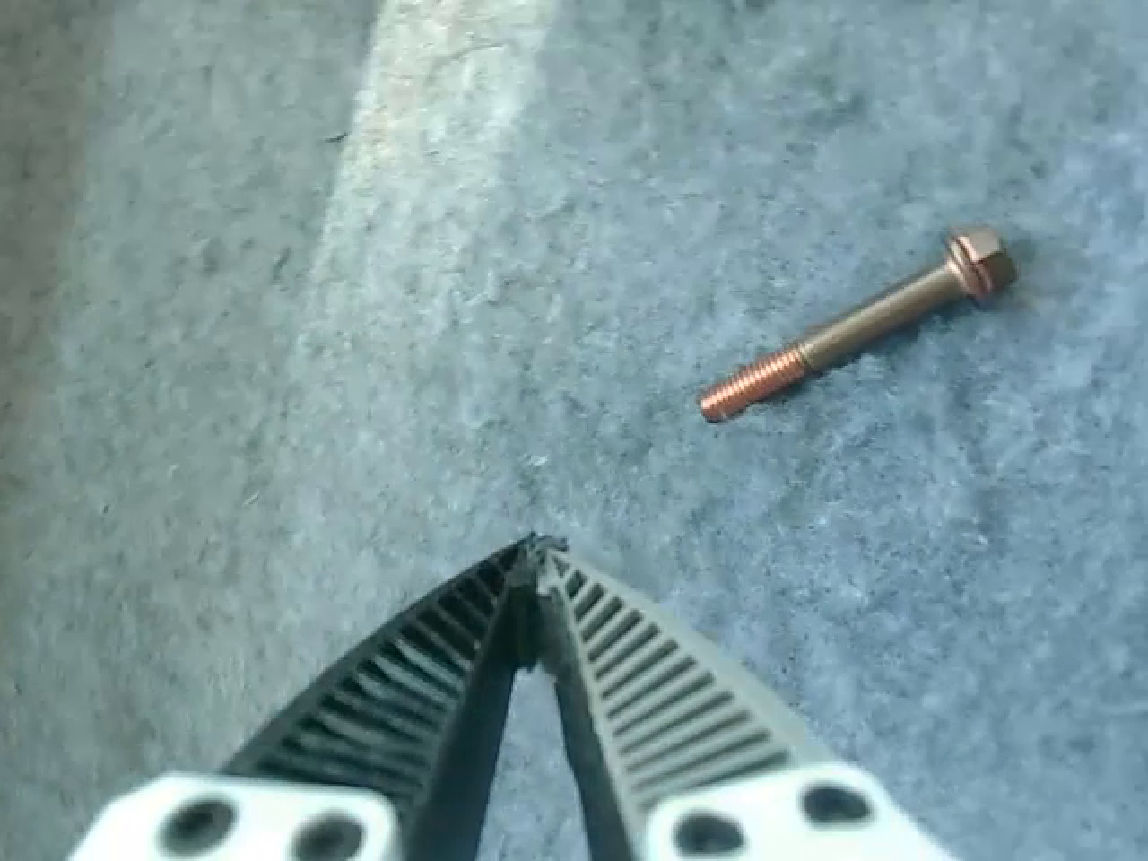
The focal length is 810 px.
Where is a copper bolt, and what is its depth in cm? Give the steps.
Position in the image: (978, 268)
Edges: (707, 417), (1001, 246)
Apparent size = √((1001 - 707)² + (417 - 246)²) = 340 px
Physical size ≈ 7.3 cm
Depth = focal length × physical size / apparent size = 810 × 7.3 / 340 = 17.4 cm
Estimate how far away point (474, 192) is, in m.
0.23
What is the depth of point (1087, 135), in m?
0.17
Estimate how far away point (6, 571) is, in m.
0.33
